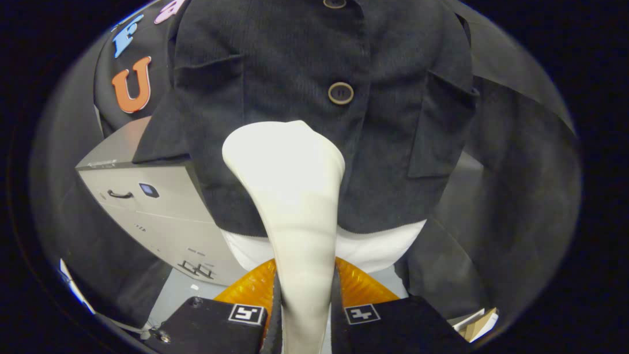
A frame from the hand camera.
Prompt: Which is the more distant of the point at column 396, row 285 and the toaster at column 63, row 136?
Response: no toaster visible

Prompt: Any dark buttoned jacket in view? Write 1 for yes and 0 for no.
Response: 1

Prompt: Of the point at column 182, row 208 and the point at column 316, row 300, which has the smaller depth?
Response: point at column 316, row 300

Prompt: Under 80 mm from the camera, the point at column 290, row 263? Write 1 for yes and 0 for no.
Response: 0

